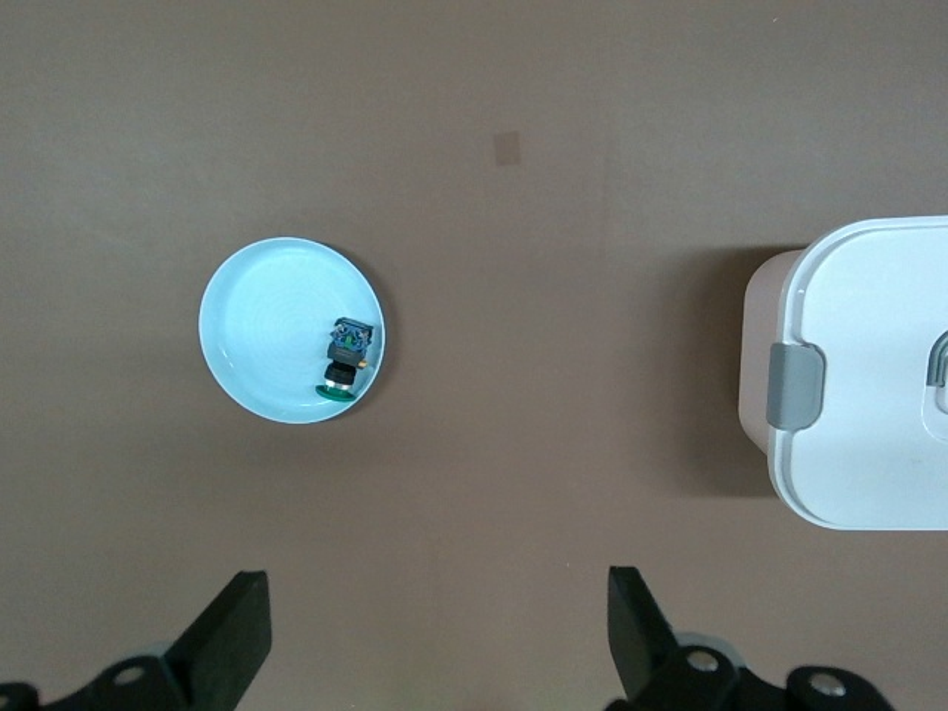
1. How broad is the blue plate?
184 mm
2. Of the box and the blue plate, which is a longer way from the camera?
the blue plate
